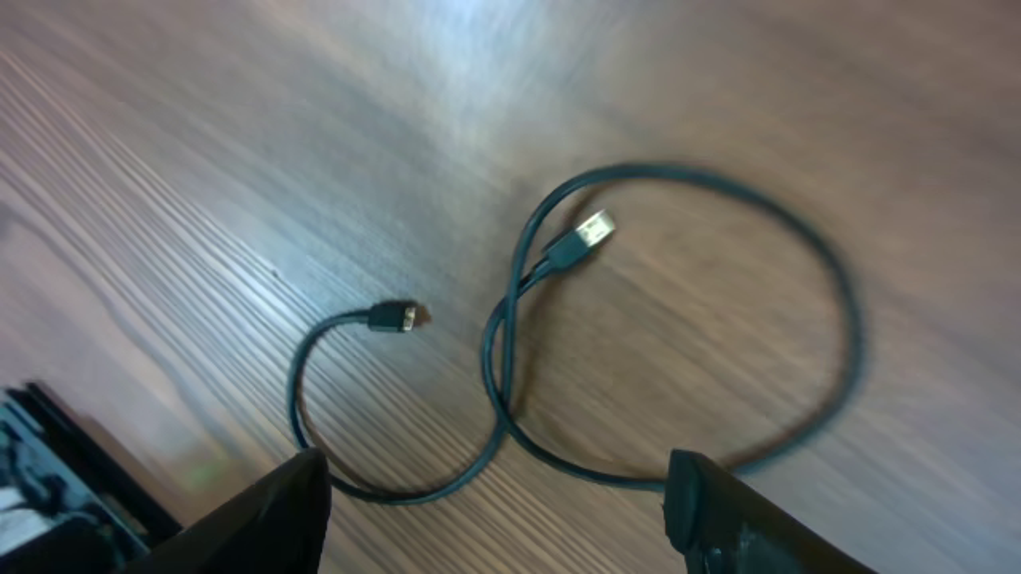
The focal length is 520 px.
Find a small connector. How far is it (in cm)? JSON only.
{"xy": [391, 313], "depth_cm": 27.9}
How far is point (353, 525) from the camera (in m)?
0.324
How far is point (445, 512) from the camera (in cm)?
29.8
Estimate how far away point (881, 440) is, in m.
0.214
